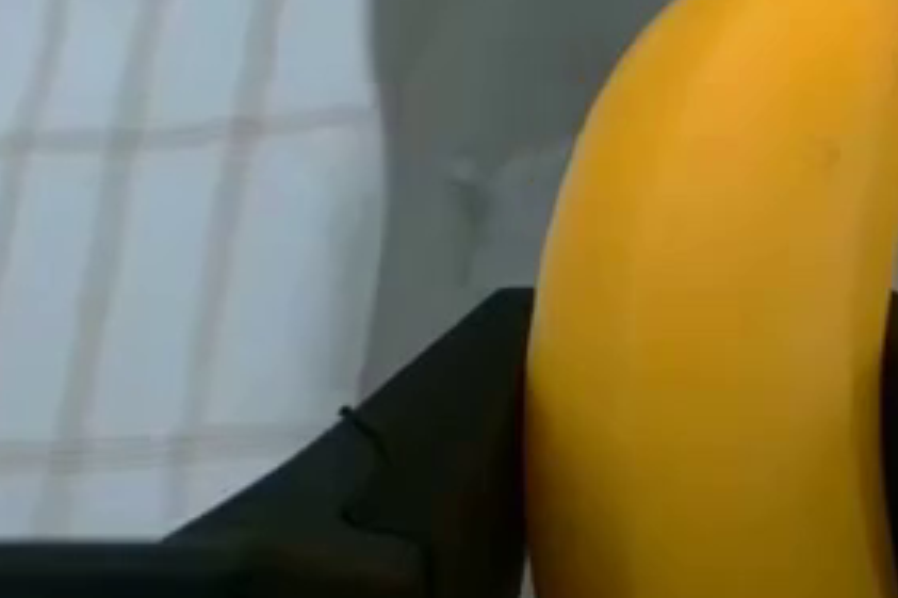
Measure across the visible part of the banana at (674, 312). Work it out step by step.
True size ≈ 2.7 cm
Edge pixels: (534, 296), (883, 337)
Apparent size = √((883 − 534)² + (337 − 296)²) = 351 px
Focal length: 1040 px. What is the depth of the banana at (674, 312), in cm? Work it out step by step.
Distance from the camera = focal length × true size / apparent size = 1040 × 2.7 / 351 = 8.0 cm
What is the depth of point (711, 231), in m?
0.076
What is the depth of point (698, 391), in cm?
7.4
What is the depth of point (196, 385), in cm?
17.9
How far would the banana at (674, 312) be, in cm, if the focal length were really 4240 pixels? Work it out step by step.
Distance from the camera = focal length × true size / apparent size = 4240 × 2.7 / 351 = 32.6 cm
